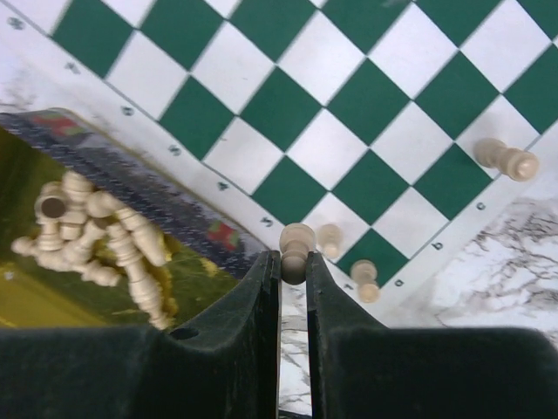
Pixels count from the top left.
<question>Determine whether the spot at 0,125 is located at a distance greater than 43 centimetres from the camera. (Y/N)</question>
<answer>N.</answer>
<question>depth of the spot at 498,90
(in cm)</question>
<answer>21.2 centimetres.</answer>
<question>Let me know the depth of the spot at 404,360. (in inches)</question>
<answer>1.2 inches.</answer>
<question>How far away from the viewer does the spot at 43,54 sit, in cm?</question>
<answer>23.2 centimetres.</answer>
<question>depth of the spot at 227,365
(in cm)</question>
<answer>5.0 centimetres.</answer>
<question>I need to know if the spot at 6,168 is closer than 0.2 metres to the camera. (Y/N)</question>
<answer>N.</answer>
